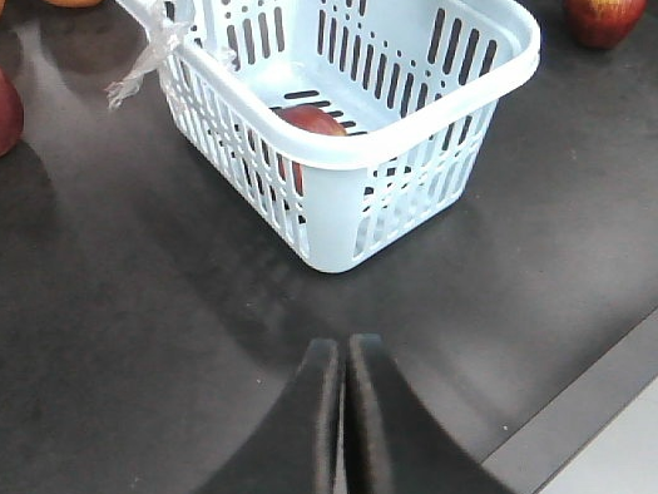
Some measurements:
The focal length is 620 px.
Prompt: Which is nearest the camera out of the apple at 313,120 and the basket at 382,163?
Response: The basket

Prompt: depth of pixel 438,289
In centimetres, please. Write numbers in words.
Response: Forty-four centimetres

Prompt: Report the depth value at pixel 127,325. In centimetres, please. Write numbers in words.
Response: Forty-two centimetres

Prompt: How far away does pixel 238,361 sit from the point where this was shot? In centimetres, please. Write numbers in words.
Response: Forty centimetres

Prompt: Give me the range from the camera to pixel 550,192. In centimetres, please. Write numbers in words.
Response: Fifty centimetres

